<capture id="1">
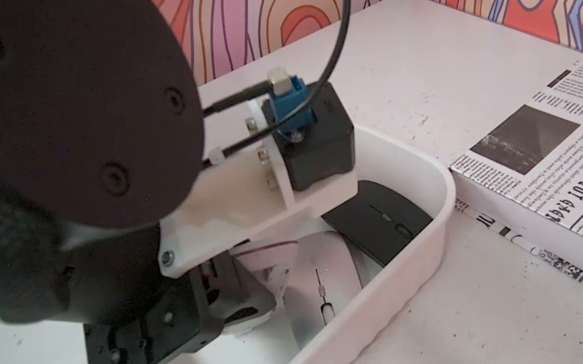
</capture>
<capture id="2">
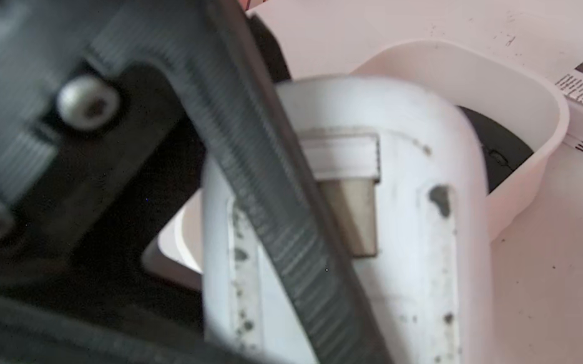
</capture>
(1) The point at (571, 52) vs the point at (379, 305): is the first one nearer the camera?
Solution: no
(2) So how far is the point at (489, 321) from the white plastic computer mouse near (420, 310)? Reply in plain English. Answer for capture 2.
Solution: Best guess: 1.3 cm.
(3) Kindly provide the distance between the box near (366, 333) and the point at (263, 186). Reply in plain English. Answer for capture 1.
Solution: Roughly 12.1 cm in a straight line.
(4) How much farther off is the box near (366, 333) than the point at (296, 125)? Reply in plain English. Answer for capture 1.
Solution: The box near (366, 333) sits 6.5 cm further back.
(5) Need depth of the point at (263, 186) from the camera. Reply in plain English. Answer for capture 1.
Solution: Roughly 20.9 cm.
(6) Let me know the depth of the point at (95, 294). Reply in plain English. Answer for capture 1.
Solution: That's 18.4 cm.
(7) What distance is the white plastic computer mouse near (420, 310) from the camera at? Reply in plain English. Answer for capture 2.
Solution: 6.6 cm or so.
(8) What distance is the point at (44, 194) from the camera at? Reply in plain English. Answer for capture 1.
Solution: That's 9.3 cm.
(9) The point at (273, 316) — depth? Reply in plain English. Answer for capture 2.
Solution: About 6.7 cm from the camera.
